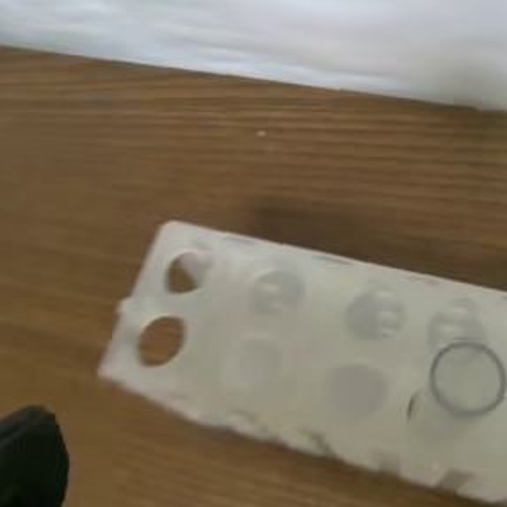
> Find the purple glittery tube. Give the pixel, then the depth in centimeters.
Not in the image.
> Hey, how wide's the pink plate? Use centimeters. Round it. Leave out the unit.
Not in the image.
> Tell me if the test tube would slide into a 4.6cm opening without touching the sides. Yes or no?
Yes.
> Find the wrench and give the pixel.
No wrench in view.
> Camera distance of the rack at pixel (303, 360)? Use centimeters. Round it. Leave out the unit.
17
